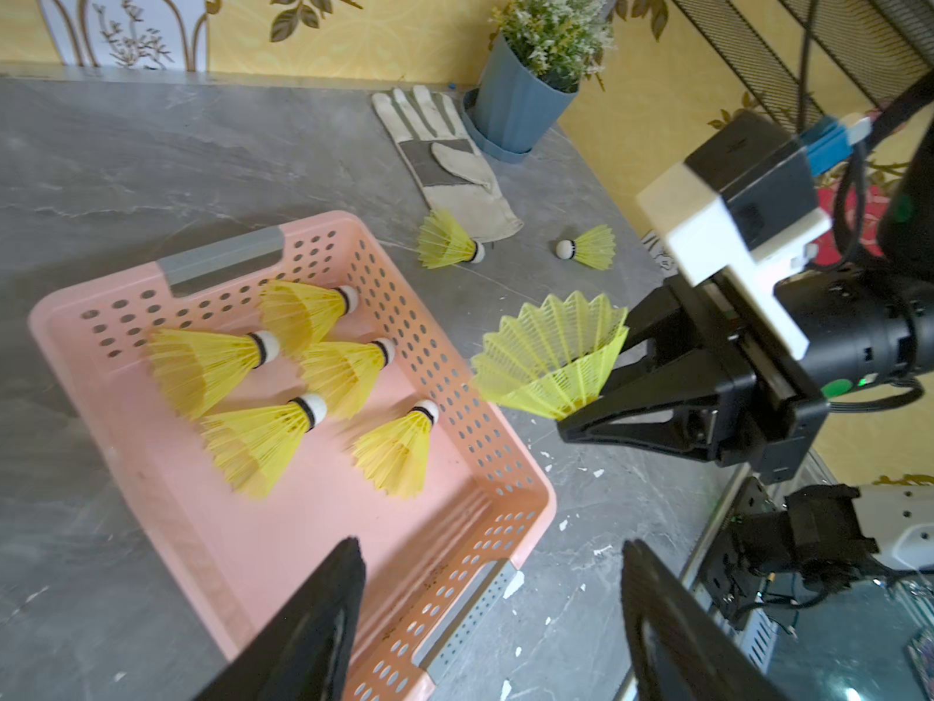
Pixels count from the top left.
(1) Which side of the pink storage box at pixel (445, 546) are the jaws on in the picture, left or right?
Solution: right
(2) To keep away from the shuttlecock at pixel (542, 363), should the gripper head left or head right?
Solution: left
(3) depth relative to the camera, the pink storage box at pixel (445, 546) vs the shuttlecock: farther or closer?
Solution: farther
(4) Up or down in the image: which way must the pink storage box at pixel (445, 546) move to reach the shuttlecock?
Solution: up
